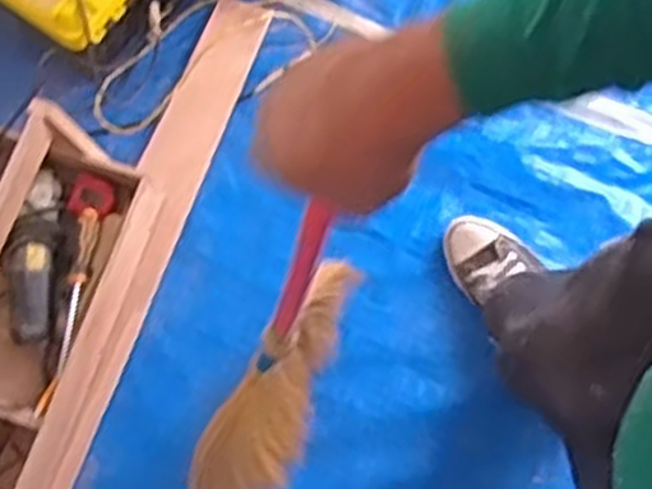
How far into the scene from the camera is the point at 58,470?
1273 millimetres

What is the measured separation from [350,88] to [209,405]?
3.157 feet

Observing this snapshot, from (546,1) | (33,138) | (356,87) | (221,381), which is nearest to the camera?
(546,1)

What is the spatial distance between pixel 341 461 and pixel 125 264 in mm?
386

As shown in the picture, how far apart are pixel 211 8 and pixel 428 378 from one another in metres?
0.64

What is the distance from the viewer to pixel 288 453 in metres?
1.27

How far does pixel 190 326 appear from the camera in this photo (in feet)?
4.54

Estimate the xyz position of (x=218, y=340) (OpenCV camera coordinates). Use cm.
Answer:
(-15.0, 13.3, 140.1)

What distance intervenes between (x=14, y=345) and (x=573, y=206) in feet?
2.62

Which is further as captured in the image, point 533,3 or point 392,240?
point 392,240

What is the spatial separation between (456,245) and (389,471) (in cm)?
31.3

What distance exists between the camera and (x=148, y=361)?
1353 millimetres

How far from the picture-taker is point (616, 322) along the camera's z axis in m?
0.60

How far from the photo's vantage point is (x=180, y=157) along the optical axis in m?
1.40

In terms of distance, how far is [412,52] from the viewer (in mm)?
445

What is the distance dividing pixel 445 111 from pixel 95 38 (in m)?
0.99

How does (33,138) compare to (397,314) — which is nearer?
(33,138)

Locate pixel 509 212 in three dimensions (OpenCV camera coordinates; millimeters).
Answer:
(259, -46, 1444)

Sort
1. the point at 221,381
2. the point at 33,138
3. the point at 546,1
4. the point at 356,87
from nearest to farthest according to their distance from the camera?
1. the point at 546,1
2. the point at 356,87
3. the point at 33,138
4. the point at 221,381

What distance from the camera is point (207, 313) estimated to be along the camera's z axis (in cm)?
140.2

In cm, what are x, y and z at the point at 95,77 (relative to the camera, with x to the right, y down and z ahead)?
(-33.4, -24.2, 141.9)

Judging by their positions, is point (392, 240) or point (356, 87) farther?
point (392, 240)

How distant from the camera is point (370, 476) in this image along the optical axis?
1347mm
